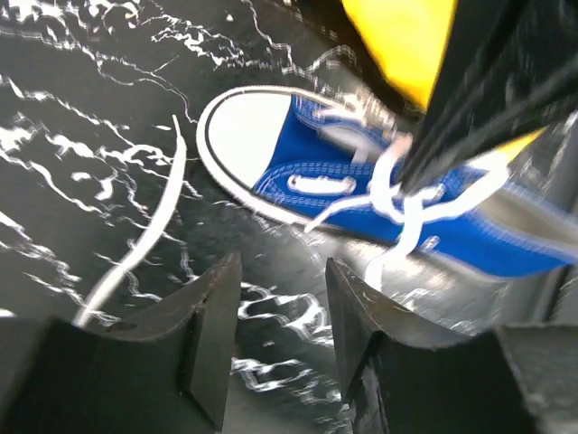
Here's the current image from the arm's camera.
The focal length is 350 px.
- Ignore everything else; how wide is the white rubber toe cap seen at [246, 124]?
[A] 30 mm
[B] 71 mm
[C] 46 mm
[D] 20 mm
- C
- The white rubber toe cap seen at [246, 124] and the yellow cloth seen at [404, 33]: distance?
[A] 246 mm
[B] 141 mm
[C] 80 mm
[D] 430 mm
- B
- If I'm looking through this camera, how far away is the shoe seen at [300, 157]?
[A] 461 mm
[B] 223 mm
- B
